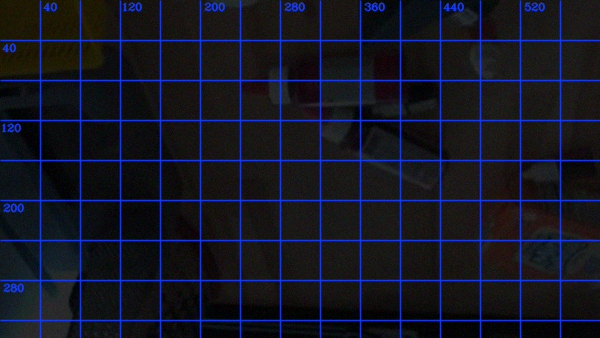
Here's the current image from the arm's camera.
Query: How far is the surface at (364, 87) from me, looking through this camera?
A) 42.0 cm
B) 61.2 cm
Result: A) 42.0 cm
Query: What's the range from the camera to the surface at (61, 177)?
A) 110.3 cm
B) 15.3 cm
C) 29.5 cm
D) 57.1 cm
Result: D) 57.1 cm
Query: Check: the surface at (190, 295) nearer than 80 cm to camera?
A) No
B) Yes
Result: B) Yes
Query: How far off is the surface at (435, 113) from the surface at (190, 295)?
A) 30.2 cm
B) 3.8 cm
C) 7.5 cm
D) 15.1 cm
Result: A) 30.2 cm
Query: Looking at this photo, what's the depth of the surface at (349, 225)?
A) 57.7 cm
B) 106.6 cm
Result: A) 57.7 cm
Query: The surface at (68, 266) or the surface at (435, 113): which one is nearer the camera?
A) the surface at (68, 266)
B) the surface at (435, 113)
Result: B) the surface at (435, 113)
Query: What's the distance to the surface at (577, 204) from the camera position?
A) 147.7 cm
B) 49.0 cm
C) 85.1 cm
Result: B) 49.0 cm
